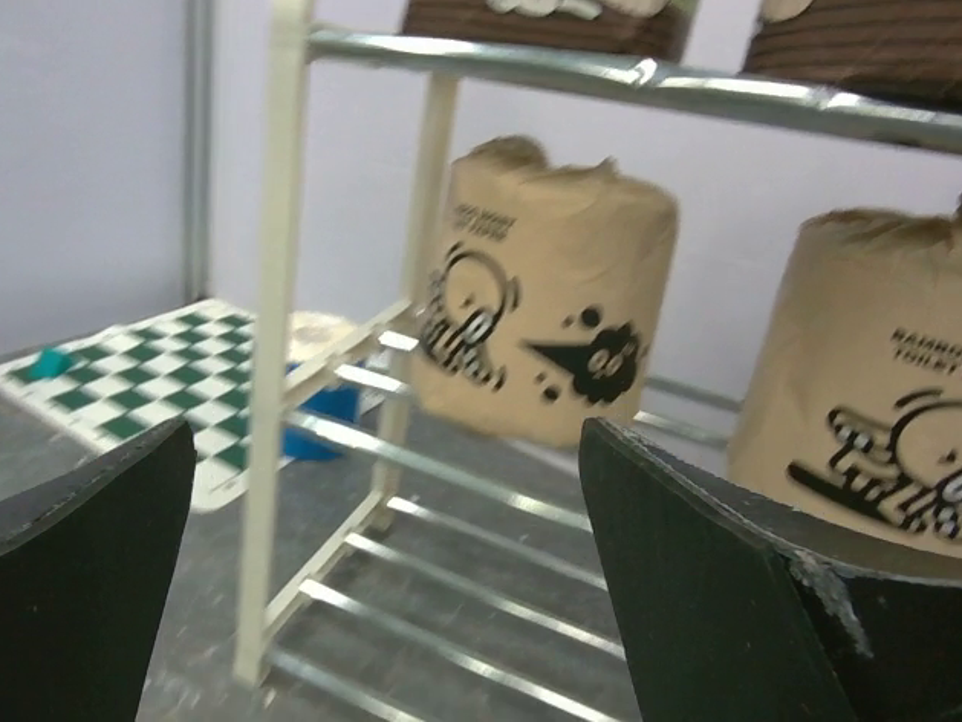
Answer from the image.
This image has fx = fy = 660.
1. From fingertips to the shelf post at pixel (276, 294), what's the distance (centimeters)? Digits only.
15
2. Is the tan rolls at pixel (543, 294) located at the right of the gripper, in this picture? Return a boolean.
True
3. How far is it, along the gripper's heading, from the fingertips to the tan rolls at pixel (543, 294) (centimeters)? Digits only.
11
